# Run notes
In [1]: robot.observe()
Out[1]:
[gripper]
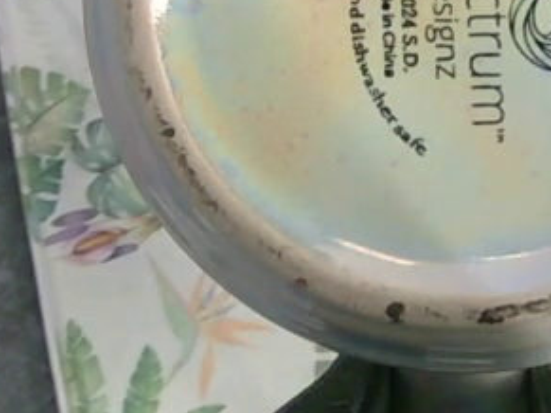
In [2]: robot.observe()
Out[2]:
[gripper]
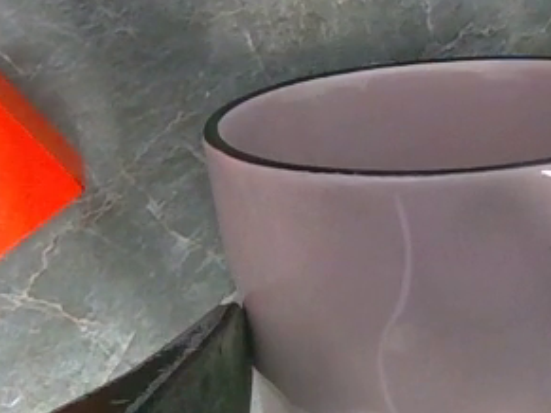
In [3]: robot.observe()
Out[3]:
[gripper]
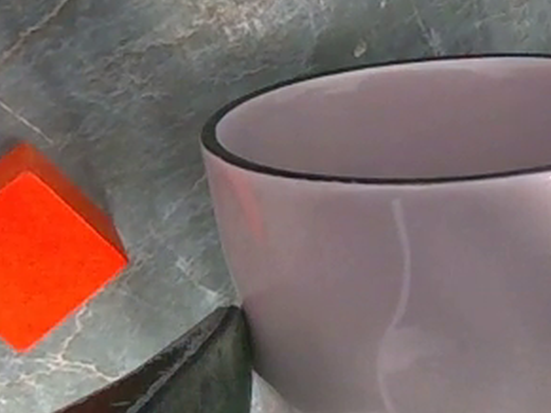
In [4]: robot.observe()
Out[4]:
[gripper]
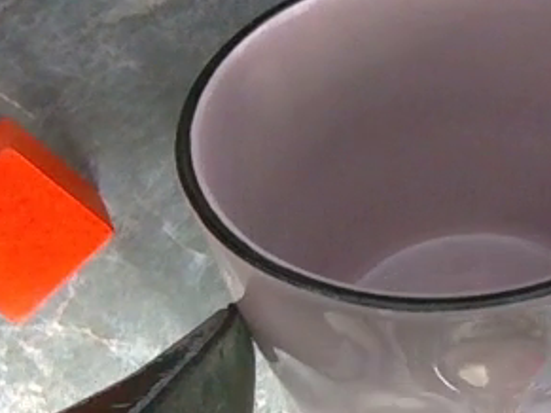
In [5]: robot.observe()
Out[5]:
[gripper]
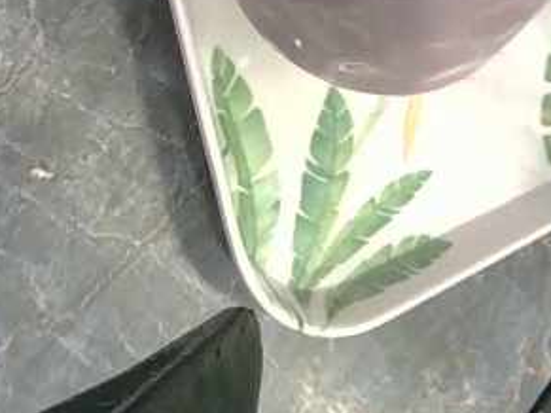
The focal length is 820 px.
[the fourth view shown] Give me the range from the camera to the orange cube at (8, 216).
That's 161mm.
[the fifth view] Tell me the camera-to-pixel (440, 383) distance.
I'd estimate 317mm.
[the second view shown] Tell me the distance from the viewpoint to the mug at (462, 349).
It's roughly 116mm from the lens.
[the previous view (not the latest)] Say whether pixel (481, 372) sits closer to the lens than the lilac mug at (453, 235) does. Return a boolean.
True
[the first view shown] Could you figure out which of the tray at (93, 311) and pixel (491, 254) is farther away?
It would be the tray at (93, 311).
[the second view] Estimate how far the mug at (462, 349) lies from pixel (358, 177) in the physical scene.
Close to 29mm.
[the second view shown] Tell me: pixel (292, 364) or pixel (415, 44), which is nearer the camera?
It's pixel (292, 364).
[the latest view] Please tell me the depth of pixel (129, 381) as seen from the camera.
About 114mm.
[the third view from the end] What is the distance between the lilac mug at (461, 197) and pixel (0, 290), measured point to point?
88mm
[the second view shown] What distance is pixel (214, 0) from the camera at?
Depth: 181mm.
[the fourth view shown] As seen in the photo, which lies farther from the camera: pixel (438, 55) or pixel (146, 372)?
The more distant is pixel (438, 55).
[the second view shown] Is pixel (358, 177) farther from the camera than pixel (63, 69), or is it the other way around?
Pixel (63, 69) is deeper.
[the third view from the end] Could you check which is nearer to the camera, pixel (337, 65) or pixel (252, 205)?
The nearer one is pixel (252, 205).
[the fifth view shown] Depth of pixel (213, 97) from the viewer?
I'd say 239mm.
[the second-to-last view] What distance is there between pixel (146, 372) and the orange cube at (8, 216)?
My estimate is 57mm.
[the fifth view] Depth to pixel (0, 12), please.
212mm or so.
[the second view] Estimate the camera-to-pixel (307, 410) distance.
Depth: 134mm.
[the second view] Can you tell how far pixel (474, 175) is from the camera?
107mm, roughly.
